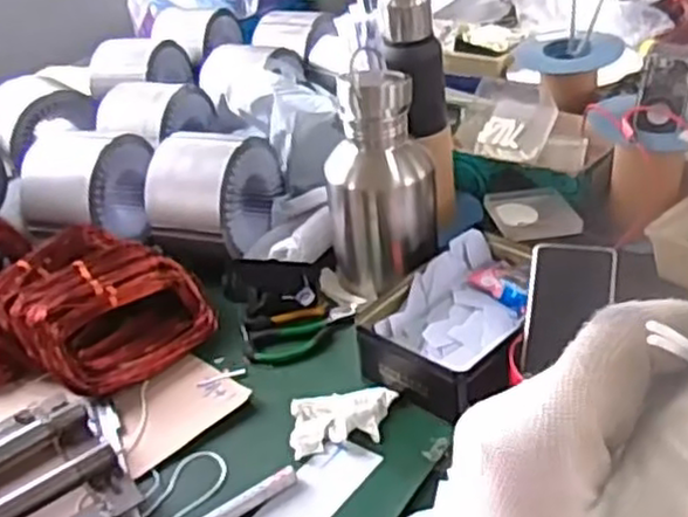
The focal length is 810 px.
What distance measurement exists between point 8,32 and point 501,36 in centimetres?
117.3

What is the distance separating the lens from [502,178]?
3.484 ft

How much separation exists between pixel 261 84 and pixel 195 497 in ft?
1.823

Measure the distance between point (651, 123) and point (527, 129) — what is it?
0.179 meters

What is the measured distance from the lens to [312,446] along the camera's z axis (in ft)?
2.428

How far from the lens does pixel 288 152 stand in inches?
41.07

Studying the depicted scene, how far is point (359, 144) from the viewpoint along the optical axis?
2.853 ft

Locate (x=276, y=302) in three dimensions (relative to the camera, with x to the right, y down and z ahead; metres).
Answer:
(-0.075, 0.049, 0.914)

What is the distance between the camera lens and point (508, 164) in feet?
3.437

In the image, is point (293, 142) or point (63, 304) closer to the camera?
point (63, 304)

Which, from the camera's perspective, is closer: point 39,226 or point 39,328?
point 39,328

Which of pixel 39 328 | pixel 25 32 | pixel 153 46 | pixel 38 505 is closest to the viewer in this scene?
pixel 38 505

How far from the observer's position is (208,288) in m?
0.931

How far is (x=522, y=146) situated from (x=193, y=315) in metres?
0.471

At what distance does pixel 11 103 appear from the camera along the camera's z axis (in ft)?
4.251

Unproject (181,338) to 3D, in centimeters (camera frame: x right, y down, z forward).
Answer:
(-17.7, 8.8, 90.1)

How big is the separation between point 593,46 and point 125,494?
86.7 centimetres

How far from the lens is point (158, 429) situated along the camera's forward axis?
0.802 meters

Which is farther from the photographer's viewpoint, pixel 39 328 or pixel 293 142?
pixel 293 142

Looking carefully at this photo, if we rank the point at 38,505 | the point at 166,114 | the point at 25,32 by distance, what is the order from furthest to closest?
the point at 25,32 → the point at 166,114 → the point at 38,505

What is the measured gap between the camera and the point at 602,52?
1128mm

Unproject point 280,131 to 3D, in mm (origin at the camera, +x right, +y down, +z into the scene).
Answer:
(-78, -158, 1025)

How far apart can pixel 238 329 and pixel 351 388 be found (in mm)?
177
